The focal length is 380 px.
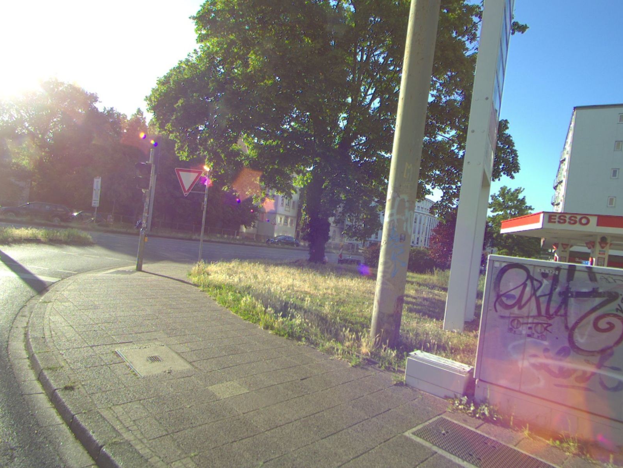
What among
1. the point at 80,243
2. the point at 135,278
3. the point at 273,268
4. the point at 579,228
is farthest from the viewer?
the point at 579,228

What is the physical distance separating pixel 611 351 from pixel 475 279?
472 centimetres

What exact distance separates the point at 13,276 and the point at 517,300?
9122mm

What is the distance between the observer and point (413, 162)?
4880mm

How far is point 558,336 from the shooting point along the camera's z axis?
128 inches

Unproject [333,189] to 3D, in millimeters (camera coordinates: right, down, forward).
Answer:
(820, -1629, 14715)

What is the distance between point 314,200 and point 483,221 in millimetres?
11078

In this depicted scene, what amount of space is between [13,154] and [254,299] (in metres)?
43.4

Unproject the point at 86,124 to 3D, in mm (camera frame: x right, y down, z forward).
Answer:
(-28736, -13398, 48398)

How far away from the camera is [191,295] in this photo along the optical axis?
7.48 metres

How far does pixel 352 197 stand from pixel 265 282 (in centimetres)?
494

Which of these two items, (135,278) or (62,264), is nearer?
(135,278)

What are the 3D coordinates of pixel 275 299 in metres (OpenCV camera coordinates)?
(-0.61, 1.08, 6.54)

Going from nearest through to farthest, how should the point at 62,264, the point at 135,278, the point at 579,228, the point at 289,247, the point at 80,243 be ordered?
the point at 135,278
the point at 62,264
the point at 80,243
the point at 579,228
the point at 289,247

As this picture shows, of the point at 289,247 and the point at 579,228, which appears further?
the point at 289,247

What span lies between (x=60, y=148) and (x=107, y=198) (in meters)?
15.2

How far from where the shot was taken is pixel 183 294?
748 centimetres

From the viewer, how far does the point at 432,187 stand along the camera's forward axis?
12.5 m

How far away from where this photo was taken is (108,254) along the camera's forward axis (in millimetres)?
14920

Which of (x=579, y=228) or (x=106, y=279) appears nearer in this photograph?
(x=106, y=279)

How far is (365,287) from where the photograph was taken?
11.1m

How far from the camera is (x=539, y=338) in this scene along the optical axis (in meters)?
3.31

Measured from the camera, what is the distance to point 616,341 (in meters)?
3.05
